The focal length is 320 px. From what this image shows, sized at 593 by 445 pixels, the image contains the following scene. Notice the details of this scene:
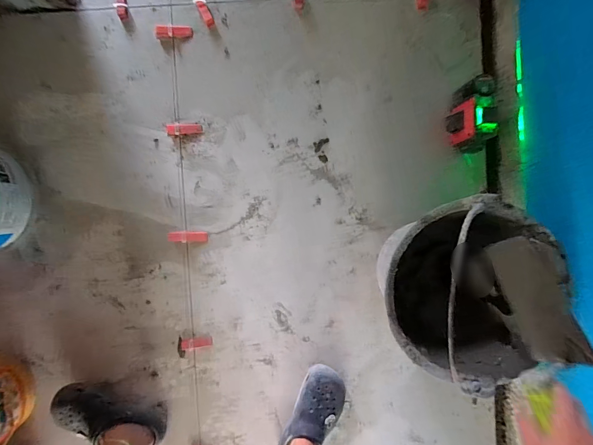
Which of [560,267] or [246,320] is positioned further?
[246,320]

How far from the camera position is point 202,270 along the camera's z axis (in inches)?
31.13

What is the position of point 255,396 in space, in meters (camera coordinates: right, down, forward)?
(-0.103, 0.439, 0.802)

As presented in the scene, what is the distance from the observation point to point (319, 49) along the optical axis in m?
0.757

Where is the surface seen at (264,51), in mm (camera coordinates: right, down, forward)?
(-79, -415, 769)

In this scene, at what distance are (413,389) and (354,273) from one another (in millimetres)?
339

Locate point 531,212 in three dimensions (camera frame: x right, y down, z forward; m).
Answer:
(0.485, -0.020, 0.657)

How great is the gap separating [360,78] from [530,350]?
24.86 inches

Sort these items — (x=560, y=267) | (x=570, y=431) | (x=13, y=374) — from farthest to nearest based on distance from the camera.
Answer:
(x=13, y=374) → (x=560, y=267) → (x=570, y=431)

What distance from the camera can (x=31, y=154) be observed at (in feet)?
2.491

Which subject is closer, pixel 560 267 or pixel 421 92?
pixel 560 267

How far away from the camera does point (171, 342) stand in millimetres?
795

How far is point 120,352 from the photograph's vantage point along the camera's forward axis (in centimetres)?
79.1

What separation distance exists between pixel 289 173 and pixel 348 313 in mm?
378

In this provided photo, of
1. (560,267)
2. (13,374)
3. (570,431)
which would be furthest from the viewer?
(13,374)

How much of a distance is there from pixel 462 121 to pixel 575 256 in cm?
33.7

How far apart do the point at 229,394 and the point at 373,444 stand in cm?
38.9

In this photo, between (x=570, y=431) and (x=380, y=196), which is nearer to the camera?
(x=570, y=431)

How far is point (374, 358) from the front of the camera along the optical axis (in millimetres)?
808

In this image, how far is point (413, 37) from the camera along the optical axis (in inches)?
29.41

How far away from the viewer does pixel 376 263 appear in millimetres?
786

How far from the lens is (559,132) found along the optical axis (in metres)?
0.581

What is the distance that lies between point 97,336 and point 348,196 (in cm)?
71.0
